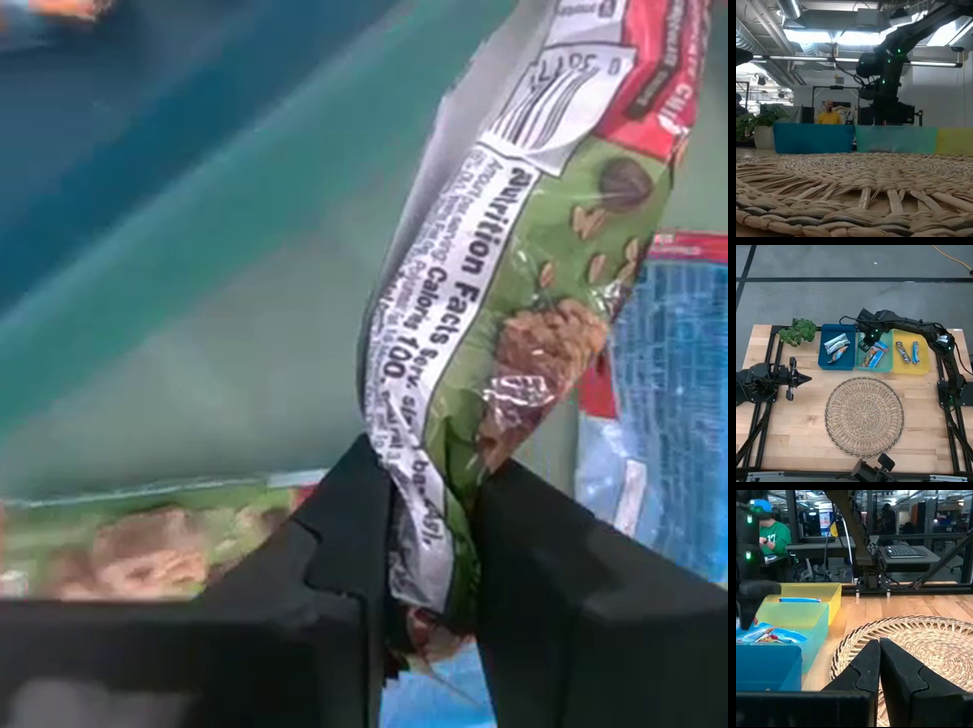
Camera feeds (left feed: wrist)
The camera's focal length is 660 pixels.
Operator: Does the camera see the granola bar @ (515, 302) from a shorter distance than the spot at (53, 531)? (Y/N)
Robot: Y
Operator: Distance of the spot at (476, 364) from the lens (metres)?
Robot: ~0.082 m
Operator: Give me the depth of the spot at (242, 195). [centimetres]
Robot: ~15.8 cm
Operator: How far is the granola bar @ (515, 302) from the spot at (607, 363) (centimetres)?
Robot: ~7.8 cm
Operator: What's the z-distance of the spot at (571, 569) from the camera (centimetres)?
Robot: ~6.3 cm
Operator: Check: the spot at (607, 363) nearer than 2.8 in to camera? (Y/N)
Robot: N
